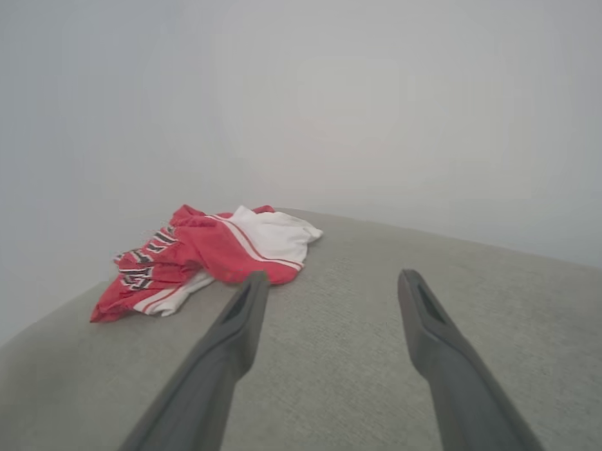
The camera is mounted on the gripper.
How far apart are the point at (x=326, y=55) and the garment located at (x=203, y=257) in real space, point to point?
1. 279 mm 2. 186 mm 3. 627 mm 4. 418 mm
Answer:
4. 418 mm
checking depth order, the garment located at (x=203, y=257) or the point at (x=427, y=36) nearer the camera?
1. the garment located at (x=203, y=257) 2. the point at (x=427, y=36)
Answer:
1. the garment located at (x=203, y=257)
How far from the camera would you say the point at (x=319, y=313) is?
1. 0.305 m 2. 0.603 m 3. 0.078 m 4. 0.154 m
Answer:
1. 0.305 m
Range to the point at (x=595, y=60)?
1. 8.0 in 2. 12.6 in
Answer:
2. 12.6 in
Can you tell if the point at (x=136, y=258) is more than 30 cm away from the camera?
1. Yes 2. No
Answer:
1. Yes
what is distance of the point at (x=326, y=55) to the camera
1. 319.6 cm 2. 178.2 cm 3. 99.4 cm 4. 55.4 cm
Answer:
4. 55.4 cm
